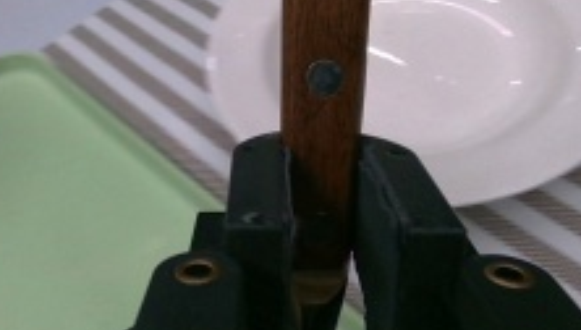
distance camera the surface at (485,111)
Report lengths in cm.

Close to 28.3 cm.

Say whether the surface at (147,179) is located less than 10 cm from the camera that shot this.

no

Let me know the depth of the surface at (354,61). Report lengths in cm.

Estimated at 8.3 cm.

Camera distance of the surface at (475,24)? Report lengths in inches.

About 12.5 in.

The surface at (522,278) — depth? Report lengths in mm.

69 mm, roughly.

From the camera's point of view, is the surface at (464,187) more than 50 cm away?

no

